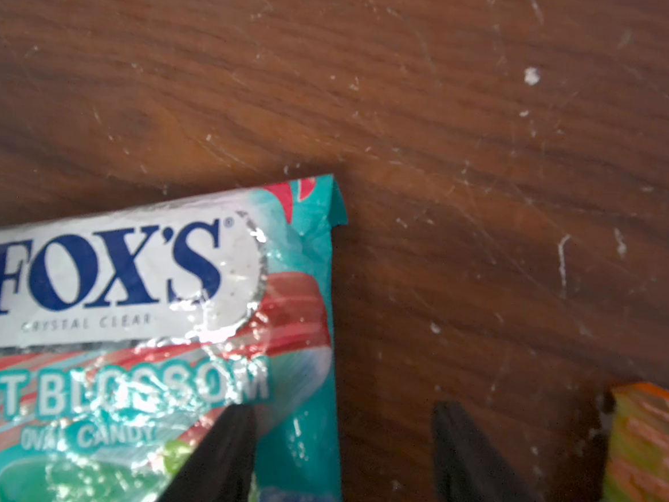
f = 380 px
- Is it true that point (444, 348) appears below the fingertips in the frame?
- No.
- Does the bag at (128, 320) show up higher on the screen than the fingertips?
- Yes.
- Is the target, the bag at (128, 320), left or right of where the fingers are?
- I'm going with left.
